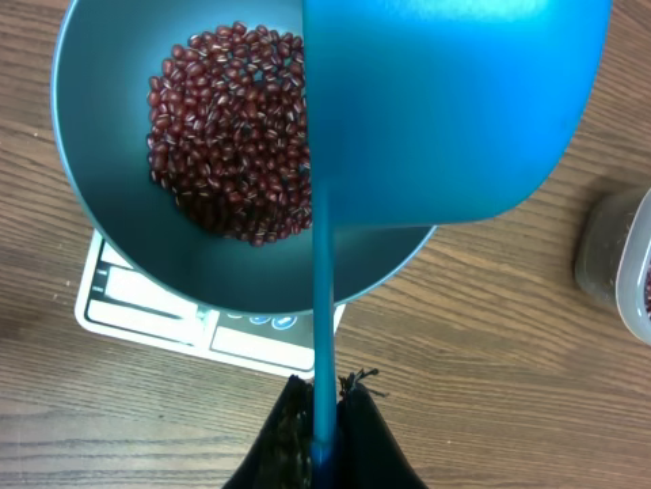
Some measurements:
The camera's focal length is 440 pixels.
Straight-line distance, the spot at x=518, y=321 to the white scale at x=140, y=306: 26.6 cm.
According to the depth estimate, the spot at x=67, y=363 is 27.3 cm from the camera.
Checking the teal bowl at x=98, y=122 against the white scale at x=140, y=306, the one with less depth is the teal bowl.
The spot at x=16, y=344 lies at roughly 26.7 cm from the camera.
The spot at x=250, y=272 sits 22.1 cm from the camera.
